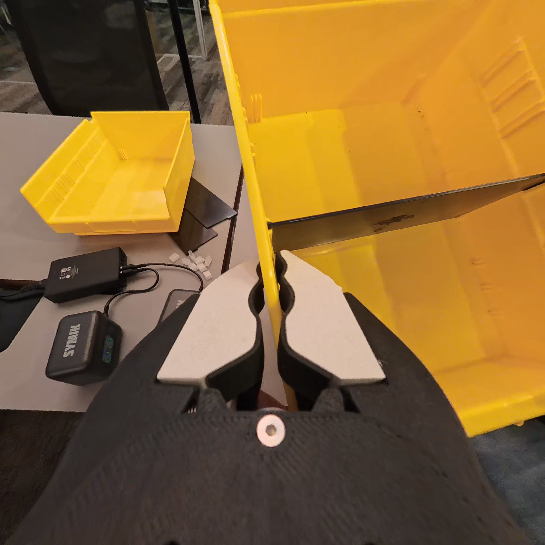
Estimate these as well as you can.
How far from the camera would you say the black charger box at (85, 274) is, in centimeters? 35.4cm
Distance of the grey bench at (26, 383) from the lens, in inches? 11.4in
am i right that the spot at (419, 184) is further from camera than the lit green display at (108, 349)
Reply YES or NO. NO
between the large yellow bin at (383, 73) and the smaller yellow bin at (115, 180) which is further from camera the smaller yellow bin
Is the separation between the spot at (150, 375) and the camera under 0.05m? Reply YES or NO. NO
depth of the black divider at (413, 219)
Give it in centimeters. 18.1cm
